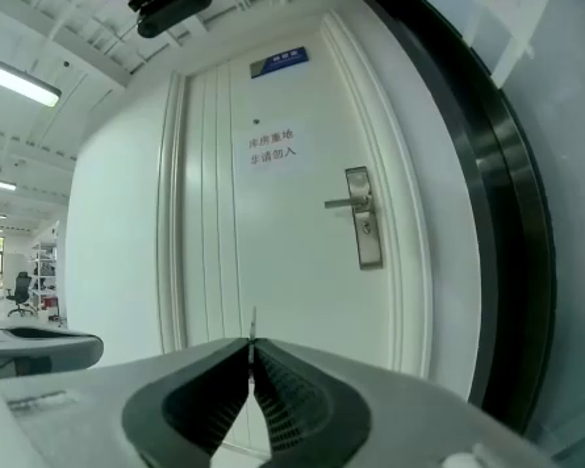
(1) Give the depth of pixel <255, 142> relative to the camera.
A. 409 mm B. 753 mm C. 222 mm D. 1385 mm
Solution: B. 753 mm
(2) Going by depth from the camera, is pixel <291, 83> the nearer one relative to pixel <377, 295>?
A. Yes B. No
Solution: B. No
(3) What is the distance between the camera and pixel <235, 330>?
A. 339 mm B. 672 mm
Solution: B. 672 mm
